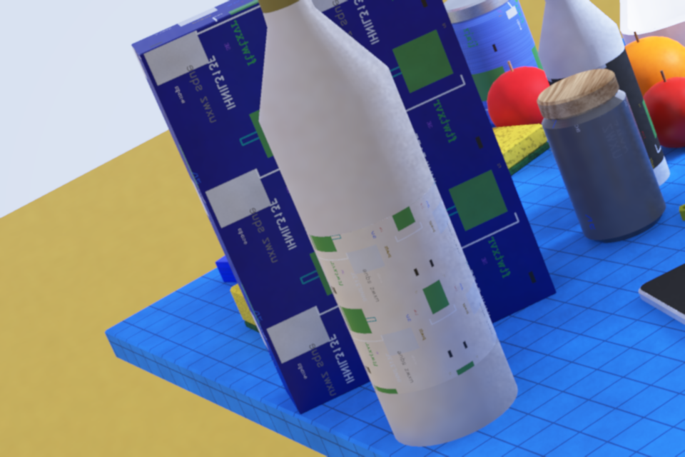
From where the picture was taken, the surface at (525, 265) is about 132 centimetres away.
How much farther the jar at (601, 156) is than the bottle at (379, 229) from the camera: 22 centimetres.
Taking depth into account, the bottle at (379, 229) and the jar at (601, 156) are 28 centimetres apart.
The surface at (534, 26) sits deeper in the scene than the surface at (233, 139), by 422 centimetres.
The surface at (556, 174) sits 158 centimetres from the camera.
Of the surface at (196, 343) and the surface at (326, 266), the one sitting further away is the surface at (196, 343).
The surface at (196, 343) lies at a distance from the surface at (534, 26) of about 406 centimetres.
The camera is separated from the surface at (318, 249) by 115 centimetres.
